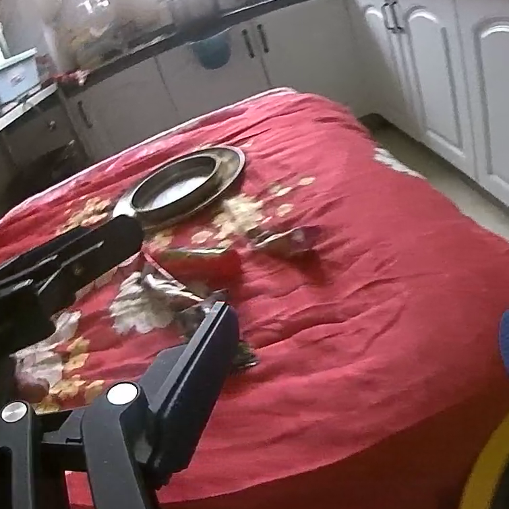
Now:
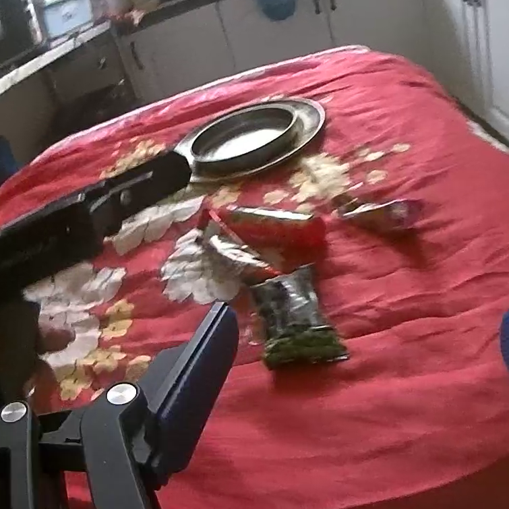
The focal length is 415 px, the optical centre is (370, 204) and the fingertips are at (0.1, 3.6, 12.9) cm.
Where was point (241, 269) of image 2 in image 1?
[170, 300]
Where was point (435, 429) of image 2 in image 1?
[326, 416]
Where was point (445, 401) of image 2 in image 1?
[335, 391]
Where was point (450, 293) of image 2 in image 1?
[343, 302]
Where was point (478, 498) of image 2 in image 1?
[372, 475]
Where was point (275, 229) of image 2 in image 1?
[198, 264]
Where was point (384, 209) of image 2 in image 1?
[286, 236]
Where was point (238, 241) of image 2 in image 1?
[168, 277]
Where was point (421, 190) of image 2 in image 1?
[322, 216]
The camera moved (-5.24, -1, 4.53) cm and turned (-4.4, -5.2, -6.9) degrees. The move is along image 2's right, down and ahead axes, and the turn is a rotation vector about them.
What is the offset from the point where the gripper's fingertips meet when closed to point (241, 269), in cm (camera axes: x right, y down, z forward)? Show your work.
Match in image 1: (170, 300)
Lens distortion: too large to triangulate
Estimated depth ≈ 28.1 cm
Right of the camera ≈ -9.2 cm
Down from the camera ≈ 4.6 cm
From the fingertips = (right, down, depth) - fingertips = (-9.2, 4.6, 28.1) - (0.1, 3.6, 12.9) = (-9.3, 1.0, 15.2) cm
Between the fingers? no
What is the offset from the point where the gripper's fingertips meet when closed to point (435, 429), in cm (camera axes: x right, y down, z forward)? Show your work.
Match in image 1: (326, 416)
Lens distortion: too large to triangulate
Estimated depth ≈ 18.8 cm
Right of the camera ≈ 3.3 cm
Down from the camera ≈ 11.5 cm
From the fingertips = (right, down, depth) - fingertips = (3.3, 11.5, 18.8) - (0.1, 3.6, 12.9) = (3.2, 7.9, 5.9) cm
Between the fingers? no
